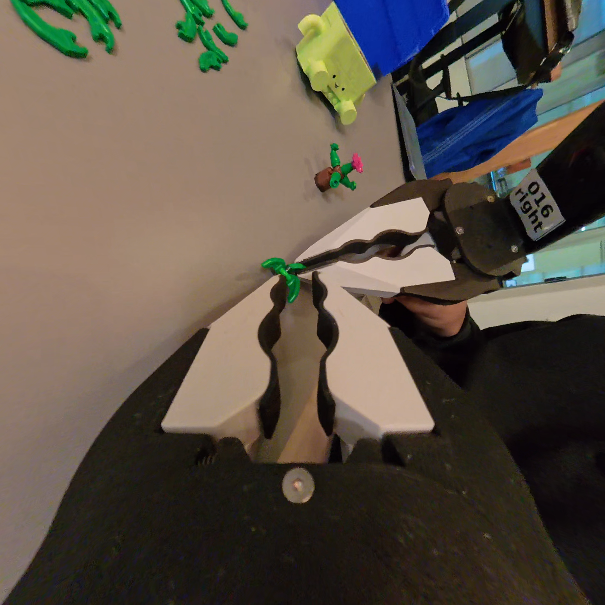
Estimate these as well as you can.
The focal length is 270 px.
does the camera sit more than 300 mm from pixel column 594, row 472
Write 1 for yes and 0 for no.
0

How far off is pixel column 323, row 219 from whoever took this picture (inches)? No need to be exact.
9

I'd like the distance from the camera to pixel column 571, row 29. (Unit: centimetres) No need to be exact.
101

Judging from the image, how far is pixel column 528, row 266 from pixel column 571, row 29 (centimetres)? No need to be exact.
383

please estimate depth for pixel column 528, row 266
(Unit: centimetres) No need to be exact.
399

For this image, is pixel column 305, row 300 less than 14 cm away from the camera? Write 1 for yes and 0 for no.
0

